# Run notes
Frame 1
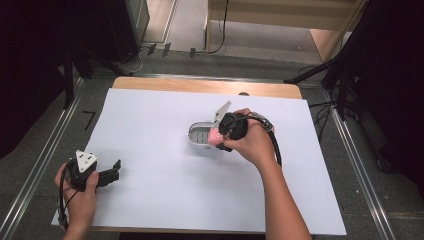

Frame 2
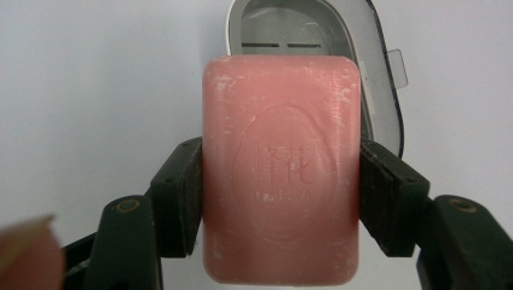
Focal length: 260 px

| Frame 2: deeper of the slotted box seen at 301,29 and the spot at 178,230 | the slotted box seen at 301,29 |
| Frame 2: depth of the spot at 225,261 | 7.8cm |
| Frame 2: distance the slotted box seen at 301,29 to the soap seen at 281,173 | 12.5cm |
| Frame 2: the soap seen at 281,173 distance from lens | 7.6cm |
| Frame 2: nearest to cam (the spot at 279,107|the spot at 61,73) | the spot at 279,107 |
